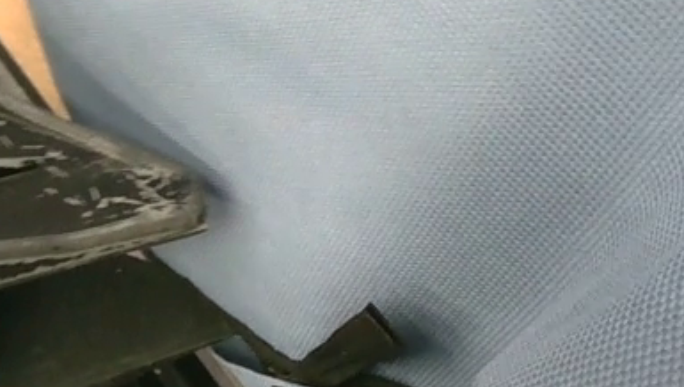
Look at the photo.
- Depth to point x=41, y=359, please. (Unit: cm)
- 21 centimeters.
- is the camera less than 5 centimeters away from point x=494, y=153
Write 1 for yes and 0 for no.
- 0
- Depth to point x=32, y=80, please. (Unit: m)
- 0.35 meters.
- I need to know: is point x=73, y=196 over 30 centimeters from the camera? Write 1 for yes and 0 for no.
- 0
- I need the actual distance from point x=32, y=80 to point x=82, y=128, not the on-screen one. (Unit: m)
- 0.20 meters.
